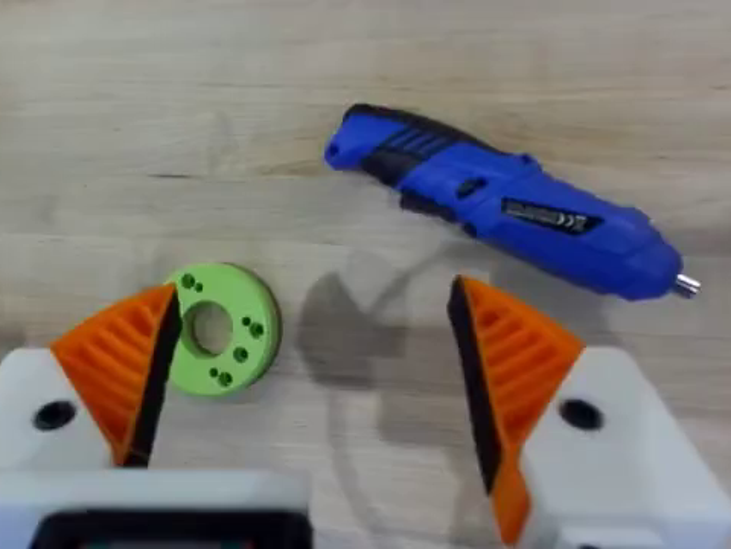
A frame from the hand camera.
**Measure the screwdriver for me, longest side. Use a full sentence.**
The real-world length of the screwdriver comes to approximately 8.7 inches.

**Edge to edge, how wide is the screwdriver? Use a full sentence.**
The screwdriver measures 2.0 inches across.

